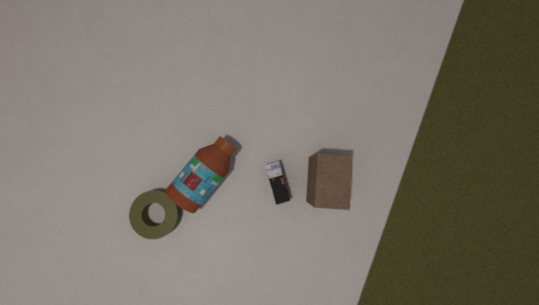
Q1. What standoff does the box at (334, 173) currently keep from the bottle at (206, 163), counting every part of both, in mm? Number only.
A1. 101

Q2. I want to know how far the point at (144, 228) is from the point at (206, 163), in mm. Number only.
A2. 128

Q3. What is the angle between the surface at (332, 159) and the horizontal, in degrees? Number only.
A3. 0

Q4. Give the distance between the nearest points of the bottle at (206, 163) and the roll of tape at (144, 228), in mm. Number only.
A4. 6

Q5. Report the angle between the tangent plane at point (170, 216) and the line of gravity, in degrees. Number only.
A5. 90

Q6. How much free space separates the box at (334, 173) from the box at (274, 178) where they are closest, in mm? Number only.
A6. 24

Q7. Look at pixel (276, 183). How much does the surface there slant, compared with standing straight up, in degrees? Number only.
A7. 90

